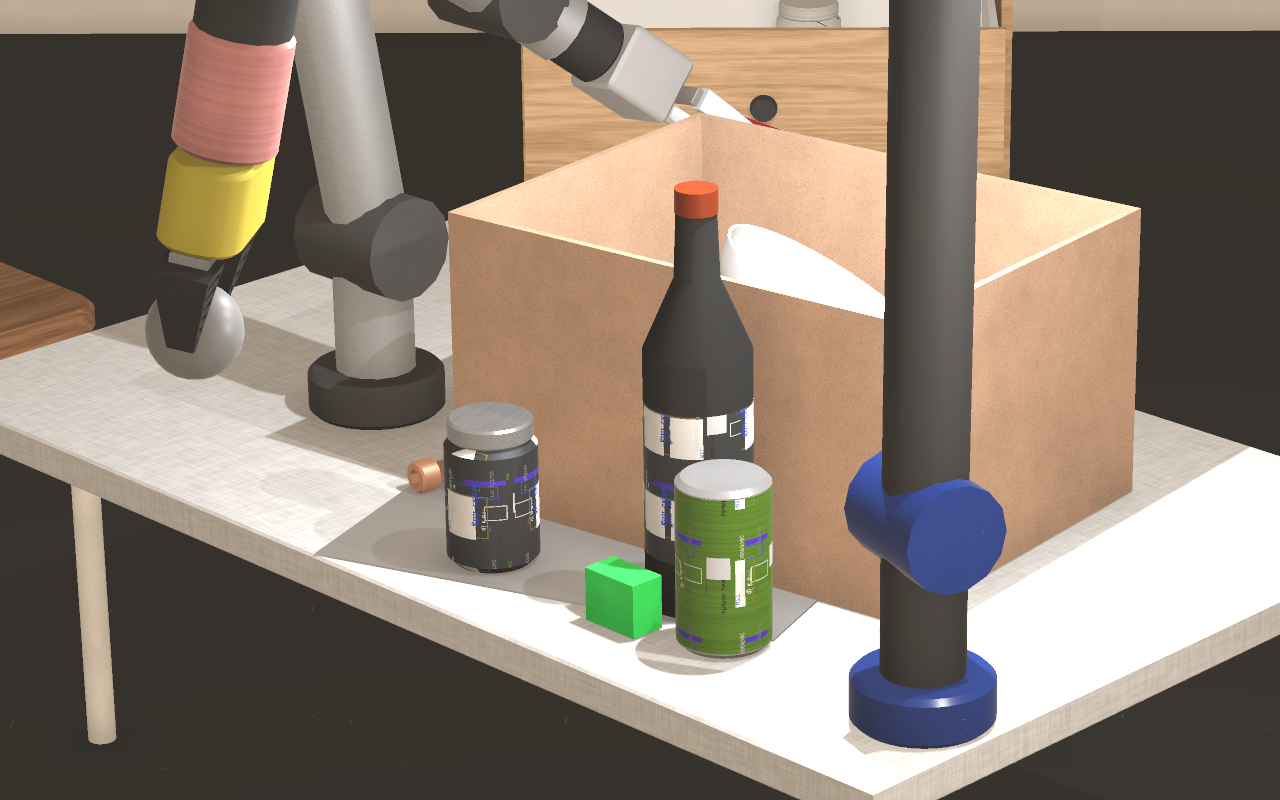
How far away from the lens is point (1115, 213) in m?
3.00

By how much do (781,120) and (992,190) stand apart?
1.12 metres

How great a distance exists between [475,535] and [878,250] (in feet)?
1.39

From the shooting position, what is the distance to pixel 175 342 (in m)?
2.35

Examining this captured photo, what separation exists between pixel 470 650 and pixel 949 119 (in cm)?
57.2

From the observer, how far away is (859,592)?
286.7 centimetres

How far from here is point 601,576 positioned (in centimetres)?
284.3

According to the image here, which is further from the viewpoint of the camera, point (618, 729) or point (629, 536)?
point (618, 729)

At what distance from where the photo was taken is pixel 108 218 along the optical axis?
5691 millimetres

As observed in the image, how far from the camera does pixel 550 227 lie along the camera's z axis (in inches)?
121.93

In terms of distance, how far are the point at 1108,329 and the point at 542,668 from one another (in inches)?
19.50

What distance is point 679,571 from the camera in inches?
110.17

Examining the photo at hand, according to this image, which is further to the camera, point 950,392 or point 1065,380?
point 1065,380

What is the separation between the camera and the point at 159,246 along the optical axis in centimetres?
557.7

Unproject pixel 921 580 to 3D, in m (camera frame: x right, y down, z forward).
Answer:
(0.178, 0.114, 2.629)

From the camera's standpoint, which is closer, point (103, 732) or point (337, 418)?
point (337, 418)

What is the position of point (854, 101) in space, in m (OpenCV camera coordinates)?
(0.215, -0.299, 4.161)

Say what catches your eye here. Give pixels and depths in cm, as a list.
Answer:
- bottle [691, 376]: 280.1 cm
- block [623, 597]: 283.2 cm
